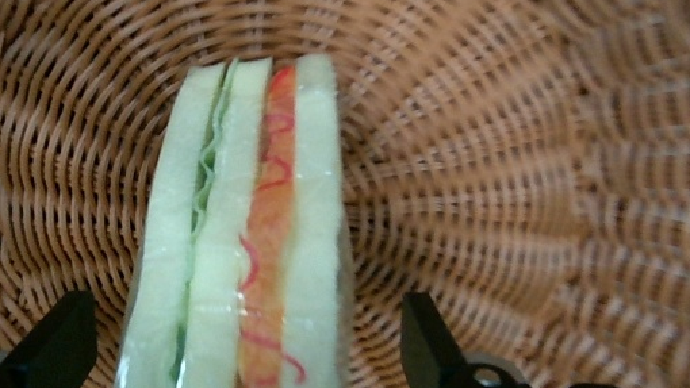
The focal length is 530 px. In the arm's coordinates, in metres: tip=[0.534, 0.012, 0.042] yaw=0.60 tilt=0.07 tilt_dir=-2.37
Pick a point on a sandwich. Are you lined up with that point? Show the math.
Sandwich: at (248, 260)
Where the gripper would land: (252, 300)
Gap right in the picture ≈ 0.004 m
Gap up in the picture ≈ 0.029 m
Picture right, in the arm's axes = (cos(yaw), sin(yaw)) = (cos(0.60), sin(0.60)) = (0.825, 0.565)
Picture up, in the arm's axes = (-sin(yaw), cos(yaw)) = (-0.565, 0.825)
Move = gap right · picture right + gap up · picture up = 0.004 · (0.825, 0.565) + 0.029 · (-0.565, 0.825) = (-0.013, 0.026) m
Target = tip + move = (0.534, 0.012) + (-0.013, 0.026) = (0.521, 0.038) m
Length of the move = √((-0.013)² + 0.026²) = 0.029 m
Lined up (within 0.02 m)? 0.029 ≥ 0.02, so no
